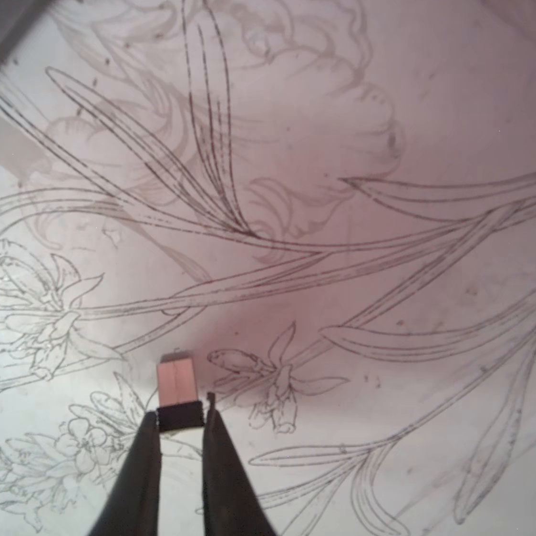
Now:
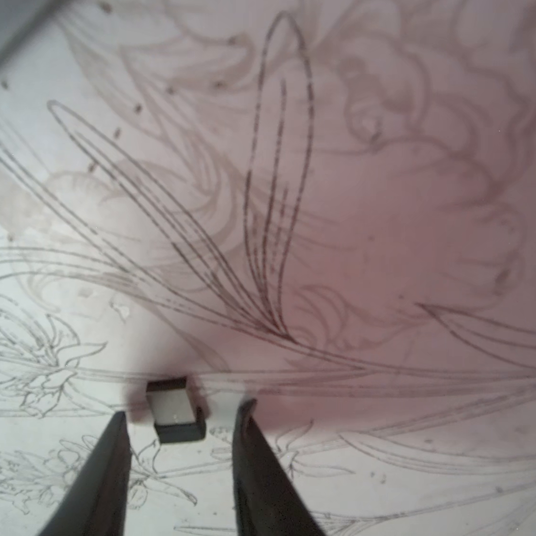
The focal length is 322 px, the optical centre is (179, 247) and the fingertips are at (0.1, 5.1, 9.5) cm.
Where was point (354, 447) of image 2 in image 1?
[339, 346]
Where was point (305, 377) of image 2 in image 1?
[275, 273]
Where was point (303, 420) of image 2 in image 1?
[286, 324]
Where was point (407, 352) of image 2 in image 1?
[348, 227]
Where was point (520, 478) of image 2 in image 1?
[494, 349]
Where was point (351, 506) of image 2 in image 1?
[360, 429]
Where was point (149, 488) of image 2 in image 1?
[163, 453]
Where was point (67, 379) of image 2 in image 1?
[72, 324]
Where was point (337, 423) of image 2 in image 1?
[316, 320]
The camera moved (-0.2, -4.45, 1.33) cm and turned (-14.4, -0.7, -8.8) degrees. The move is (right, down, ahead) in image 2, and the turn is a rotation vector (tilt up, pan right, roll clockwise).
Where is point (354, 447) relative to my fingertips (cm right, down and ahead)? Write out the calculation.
In image 1: (339, 346)
Lens distortion: small
With the camera's turn undone = (339, 346) rotated by (14.4, 0.7, 8.8) degrees = (325, 285)
Parallax in y = 285 − 447 = -162 px
Pixels from centre = 285 − 247 = 38 px
Depth = (focal length × move down − pixels from centre × move ahead) / parallax = (322 × (-4.45) − 38 × 1.33) / (-162) = (-1432.9 − 50.54) / (-162) = -1483.44 / (-162) = 9.2 cm
Right of the camera ≈ 5.0 cm
Down from the camera ≈ 5.3 cm
From the fingertips = (right, down, depth) − fingertips = (5.0, 5.3, 9.2) − (0.1, 5.1, 9.5) = (4.9, 0.2, -0.3) cm
Would closing now pinch that exact spot? maybe
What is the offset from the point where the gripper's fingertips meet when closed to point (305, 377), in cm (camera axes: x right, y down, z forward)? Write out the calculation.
In image 1: (275, 273)
Lens distortion: small
With the camera's turn undone = (275, 273) rotated by (14.4, 0.7, 8.8) degrees = (281, 207)
Parallax in y = 207 − 377 = -170 px
Pixels from centre = 207 − 247 = -40 px
Depth = (focal length × move down − pixels from centre × move ahead) / parallax = (322 × (-4.45) − (-40) × 1.33) / (-170) = (-1432.9 − (-53.2)) / (-170) = -1379.7 / (-170) = 8.1 cm
Right of the camera ≈ 3.2 cm
Down from the camera ≈ 3.1 cm
From the fingertips = (right, down, depth) − fingertips = (3.2, 3.1, 8.1) − (0.1, 5.1, 9.5) = (3.1, -2.0, -1.4) cm
Would closing now pinch that exact spot? no
